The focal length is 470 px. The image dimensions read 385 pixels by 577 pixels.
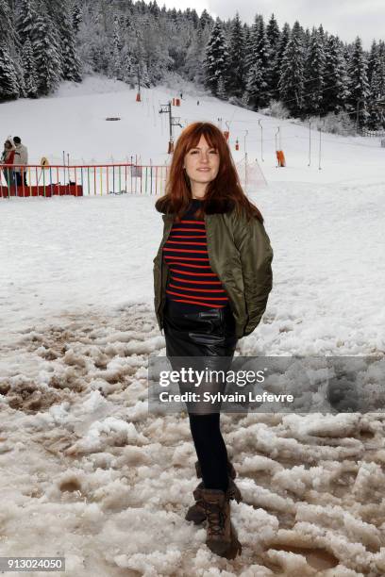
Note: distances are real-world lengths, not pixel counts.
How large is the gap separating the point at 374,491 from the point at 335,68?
2692 inches

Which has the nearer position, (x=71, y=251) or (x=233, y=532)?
(x=233, y=532)

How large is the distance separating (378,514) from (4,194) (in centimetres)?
1599

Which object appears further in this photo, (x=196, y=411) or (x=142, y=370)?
(x=142, y=370)

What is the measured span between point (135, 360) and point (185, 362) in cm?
200

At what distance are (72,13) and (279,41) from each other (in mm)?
34974

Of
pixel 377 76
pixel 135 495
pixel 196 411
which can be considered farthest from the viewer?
pixel 377 76

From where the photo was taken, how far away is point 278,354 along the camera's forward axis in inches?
163

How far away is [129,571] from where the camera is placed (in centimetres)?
204

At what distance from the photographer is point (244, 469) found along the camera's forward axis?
2.69 metres

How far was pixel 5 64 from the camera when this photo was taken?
45.3 metres

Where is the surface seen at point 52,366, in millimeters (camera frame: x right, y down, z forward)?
(-1177, 654, 3912)

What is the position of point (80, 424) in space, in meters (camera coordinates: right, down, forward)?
(-0.76, 0.93, 3.17)

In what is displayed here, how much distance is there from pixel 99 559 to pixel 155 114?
158 ft

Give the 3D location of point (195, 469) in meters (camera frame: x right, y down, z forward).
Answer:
(0.02, 1.03, 2.63)

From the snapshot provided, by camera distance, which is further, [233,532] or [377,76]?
[377,76]

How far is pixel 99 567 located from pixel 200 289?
1.30 meters

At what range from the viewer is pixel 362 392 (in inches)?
137

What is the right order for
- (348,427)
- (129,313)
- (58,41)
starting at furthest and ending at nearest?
(58,41) → (129,313) → (348,427)

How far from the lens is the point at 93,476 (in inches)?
103

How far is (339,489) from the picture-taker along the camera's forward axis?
2.53 m

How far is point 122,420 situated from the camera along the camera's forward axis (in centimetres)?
317

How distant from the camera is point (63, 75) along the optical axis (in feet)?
194
